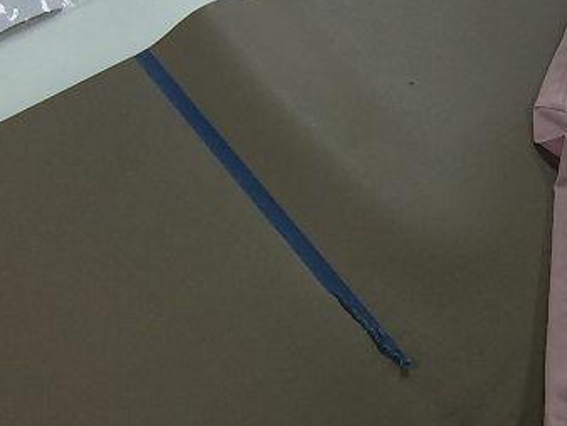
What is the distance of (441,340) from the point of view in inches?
15.59

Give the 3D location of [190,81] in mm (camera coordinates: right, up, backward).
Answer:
(-55, 79, -482)

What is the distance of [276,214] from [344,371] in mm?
96

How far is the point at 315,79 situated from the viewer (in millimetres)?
481

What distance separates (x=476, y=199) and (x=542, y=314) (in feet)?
0.25

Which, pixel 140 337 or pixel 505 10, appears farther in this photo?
pixel 505 10

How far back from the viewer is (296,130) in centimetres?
46.3

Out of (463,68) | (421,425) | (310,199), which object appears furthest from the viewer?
(463,68)

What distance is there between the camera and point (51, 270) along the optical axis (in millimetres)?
423

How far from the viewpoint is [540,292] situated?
0.41m

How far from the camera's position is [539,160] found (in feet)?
1.47

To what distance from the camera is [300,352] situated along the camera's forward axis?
39.5 centimetres

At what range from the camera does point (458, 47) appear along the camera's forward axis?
19.33 inches

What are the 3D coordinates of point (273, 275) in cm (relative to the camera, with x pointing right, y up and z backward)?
(-0.5, -3.3, -41.7)

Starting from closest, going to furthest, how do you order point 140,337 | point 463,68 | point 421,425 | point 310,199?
1. point 421,425
2. point 140,337
3. point 310,199
4. point 463,68

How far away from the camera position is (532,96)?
1.546 feet

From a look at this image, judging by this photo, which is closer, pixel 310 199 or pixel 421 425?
pixel 421 425

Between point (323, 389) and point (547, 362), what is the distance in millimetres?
114

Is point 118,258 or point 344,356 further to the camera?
point 118,258

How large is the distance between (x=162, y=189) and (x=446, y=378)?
0.610ft

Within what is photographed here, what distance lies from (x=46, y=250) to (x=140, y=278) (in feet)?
0.17

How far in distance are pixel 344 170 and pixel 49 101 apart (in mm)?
177

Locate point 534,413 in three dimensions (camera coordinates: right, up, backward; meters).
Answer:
(0.123, -0.099, -0.376)
